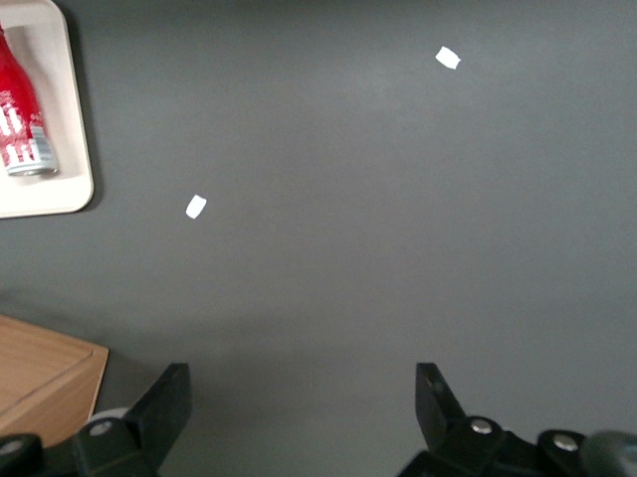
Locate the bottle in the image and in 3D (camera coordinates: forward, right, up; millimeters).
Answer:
(18, 108), at (458, -367, 157)

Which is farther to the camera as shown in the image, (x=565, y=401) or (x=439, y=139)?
(x=565, y=401)

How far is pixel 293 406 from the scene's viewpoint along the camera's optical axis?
1.777 feet

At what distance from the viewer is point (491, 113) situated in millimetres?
497

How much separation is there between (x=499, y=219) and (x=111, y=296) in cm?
53.6

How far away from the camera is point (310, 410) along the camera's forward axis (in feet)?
1.779

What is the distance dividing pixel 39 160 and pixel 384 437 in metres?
0.588

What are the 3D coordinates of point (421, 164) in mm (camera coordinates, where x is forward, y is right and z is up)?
(504, 129, 98)

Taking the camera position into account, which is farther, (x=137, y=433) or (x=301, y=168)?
(x=301, y=168)

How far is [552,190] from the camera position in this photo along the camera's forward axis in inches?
20.00

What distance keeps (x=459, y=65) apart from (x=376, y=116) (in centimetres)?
12.4

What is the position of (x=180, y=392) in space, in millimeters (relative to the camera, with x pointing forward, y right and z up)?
(132, -49, -53)

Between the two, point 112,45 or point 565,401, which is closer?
point 112,45

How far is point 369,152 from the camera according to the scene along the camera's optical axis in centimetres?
50.2

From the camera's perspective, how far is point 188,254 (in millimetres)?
516

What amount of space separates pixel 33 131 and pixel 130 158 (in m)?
0.111

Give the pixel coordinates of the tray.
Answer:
(71, 192)

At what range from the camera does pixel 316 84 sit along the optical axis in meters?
0.492

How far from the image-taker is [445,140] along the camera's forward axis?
0.500 meters
